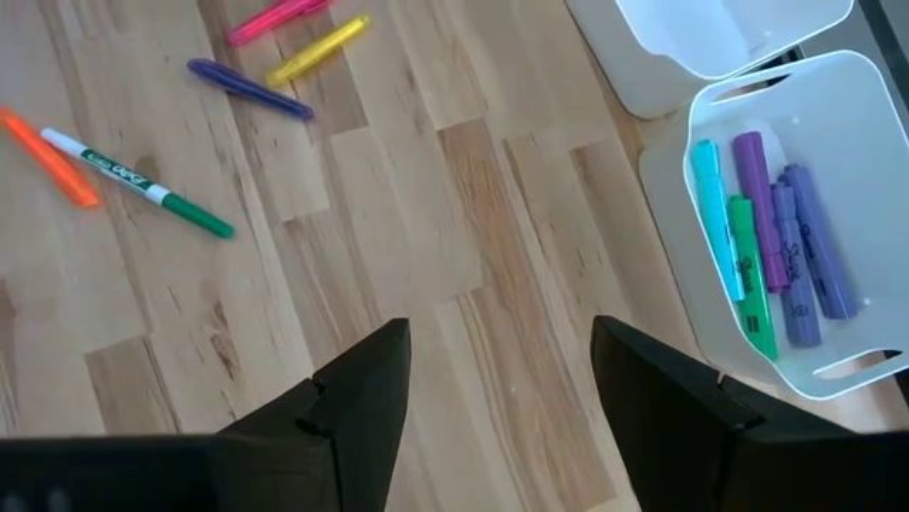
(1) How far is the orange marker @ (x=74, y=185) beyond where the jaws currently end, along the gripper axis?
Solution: about 19.7 cm
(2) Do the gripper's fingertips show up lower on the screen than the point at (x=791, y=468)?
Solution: no
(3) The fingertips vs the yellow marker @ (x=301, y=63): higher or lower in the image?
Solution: lower
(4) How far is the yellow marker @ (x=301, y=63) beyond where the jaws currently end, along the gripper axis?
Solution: about 25.5 cm
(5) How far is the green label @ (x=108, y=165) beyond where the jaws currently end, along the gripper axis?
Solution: about 20.5 cm
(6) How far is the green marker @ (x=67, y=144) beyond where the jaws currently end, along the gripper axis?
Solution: about 21.0 cm
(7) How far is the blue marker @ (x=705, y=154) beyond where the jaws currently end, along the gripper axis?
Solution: about 24.8 cm
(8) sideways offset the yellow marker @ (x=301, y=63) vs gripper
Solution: left: 12.4 cm
